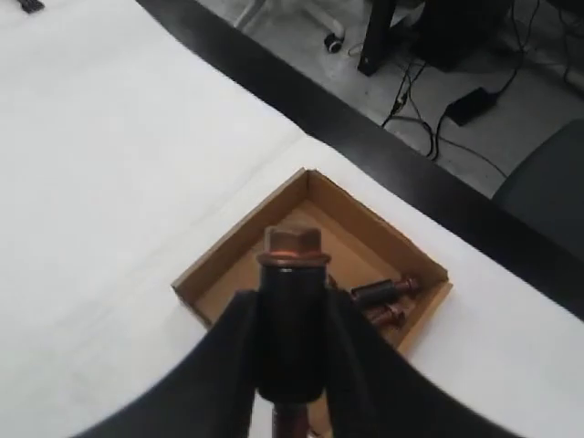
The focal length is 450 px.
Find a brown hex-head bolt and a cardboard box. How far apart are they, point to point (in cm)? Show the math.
Brown hex-head bolt: pixel (290, 246), depth ≈ 11.4 cm
Cardboard box: pixel (370, 251), depth ≈ 38.1 cm
Difference across the image ≈ 7.4 cm
Depth difference = 38.1 - 11.4 = 26.7 cm
Total distance = √(difference across the image² + depth difference²) = √(7.4² + 26.7²) = 27.7 cm
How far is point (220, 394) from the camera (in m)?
0.071
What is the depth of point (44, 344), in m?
0.340
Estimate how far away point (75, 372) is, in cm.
33.1
